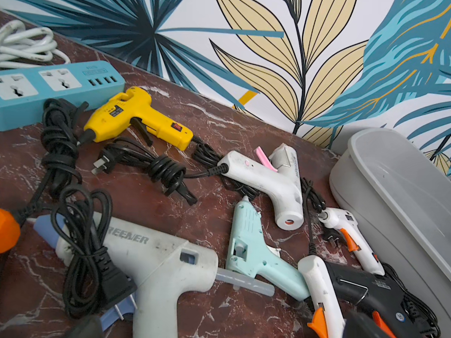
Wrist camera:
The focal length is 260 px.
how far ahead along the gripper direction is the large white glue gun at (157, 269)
4 in more.
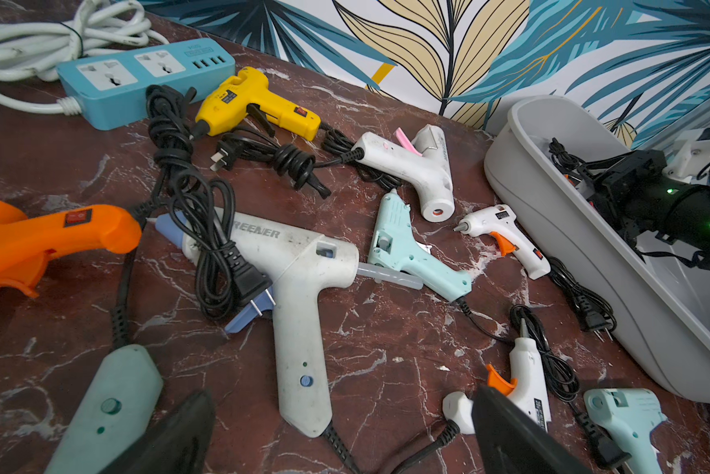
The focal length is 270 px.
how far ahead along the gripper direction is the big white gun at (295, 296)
4 in more.
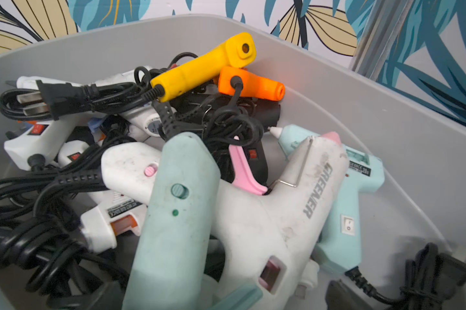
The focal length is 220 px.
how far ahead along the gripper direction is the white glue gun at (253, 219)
2 in more.
